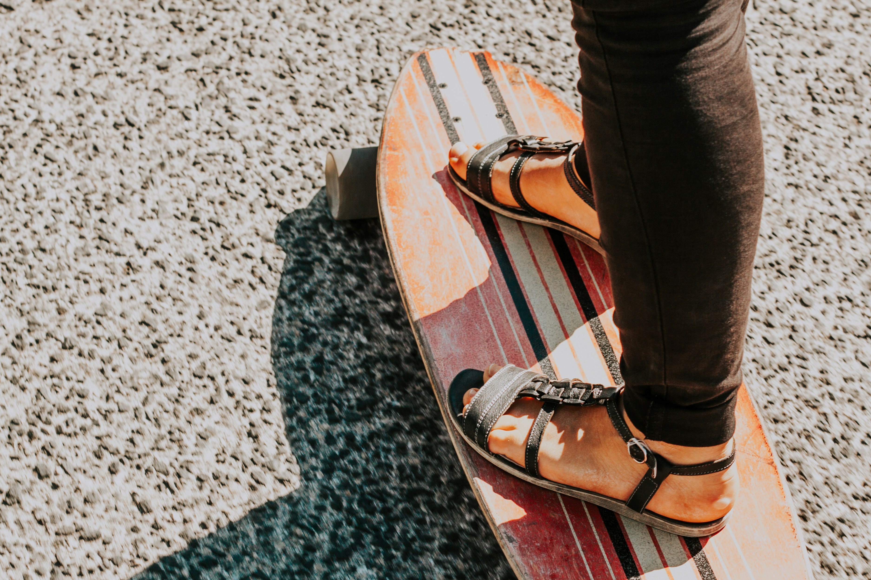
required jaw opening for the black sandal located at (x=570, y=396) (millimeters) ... 91
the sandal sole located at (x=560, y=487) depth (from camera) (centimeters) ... 82
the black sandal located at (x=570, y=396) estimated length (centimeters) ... 24
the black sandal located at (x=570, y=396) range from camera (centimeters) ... 82
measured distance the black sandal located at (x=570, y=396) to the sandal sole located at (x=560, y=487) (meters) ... 0.07
